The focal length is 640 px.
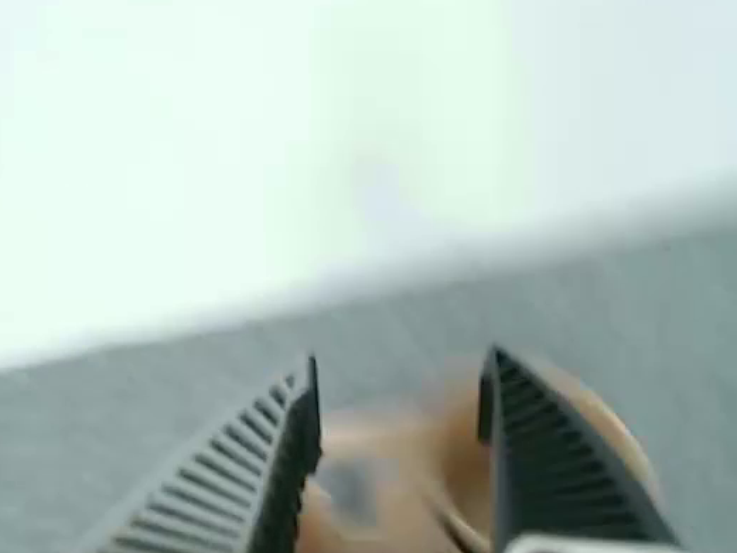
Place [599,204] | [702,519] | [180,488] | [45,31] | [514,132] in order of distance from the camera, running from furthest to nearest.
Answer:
[599,204]
[514,132]
[702,519]
[45,31]
[180,488]

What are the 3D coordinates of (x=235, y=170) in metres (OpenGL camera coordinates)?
(-0.086, 0.068, -0.412)

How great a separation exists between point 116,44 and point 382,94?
5.96 inches

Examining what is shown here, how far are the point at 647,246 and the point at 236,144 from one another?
1.113ft

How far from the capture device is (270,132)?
39.6 centimetres

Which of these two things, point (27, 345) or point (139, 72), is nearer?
point (139, 72)

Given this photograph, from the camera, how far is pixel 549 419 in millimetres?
105

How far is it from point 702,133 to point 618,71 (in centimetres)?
11.9

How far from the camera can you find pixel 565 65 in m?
0.414

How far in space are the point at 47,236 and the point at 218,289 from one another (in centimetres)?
12.8

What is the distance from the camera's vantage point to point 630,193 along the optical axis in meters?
0.536

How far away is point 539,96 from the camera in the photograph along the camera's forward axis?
428mm

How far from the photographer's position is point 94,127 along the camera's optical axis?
364 millimetres

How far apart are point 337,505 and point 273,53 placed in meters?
0.267

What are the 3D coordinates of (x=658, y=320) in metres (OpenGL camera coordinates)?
(0.217, -0.033, -0.477)

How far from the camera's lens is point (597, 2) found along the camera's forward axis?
381 mm

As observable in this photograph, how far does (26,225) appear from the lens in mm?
406

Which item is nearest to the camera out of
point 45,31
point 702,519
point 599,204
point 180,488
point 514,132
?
point 180,488

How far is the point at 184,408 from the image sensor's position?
43.9 cm

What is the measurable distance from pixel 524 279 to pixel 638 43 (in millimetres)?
185

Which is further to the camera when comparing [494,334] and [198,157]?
[494,334]

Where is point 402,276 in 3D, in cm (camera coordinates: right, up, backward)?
(2.7, 0.0, -50.8)

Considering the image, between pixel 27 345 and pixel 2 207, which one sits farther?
pixel 27 345
